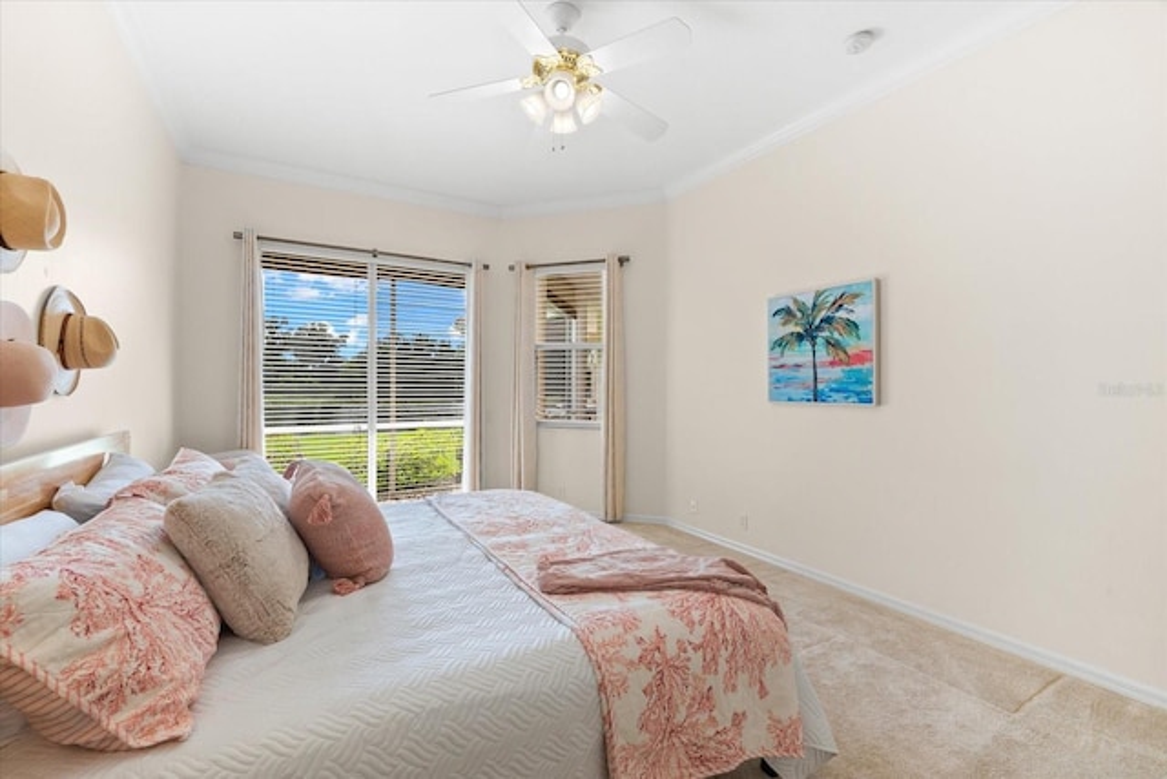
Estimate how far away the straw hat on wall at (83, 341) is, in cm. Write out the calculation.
Edges: (61, 286), (61, 396)
Physical span: about 35.5 cm
Span in pixels = 396 - 286 = 110 px
Focal length: about 550 px
Distance = focal length * physical span / span in pixels = 550 * 35.5 / 110 = 177.5 cm
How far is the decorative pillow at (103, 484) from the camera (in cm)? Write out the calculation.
Edges: (60, 513), (139, 459)
Physical span: about 29.4 cm
Span in pixels = sqrt((139 - 60)^2 + (513 - 459)^2) = 96 px
Distance = focal length * physical span / span in pixels = 550 * 29.4 / 96 = 168.4 cm
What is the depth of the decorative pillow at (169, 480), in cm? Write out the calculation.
Edges: (113, 504), (197, 450)
Physical span: about 32.5 cm
Span in pixels = sqrt((197 - 113)^2 + (504 - 450)^2) = 100 px
Distance = focal length * physical span / span in pixels = 550 * 32.5 / 100 = 178.8 cm
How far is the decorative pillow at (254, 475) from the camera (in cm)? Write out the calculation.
Edges: (213, 454), (287, 506)
Physical span: about 31.6 cm
Span in pixels = sqrt((287 - 213)^2 + (506 - 454)^2) = 90 px
Distance = focal length * physical span / span in pixels = 550 * 31.6 / 90 = 193.1 cm
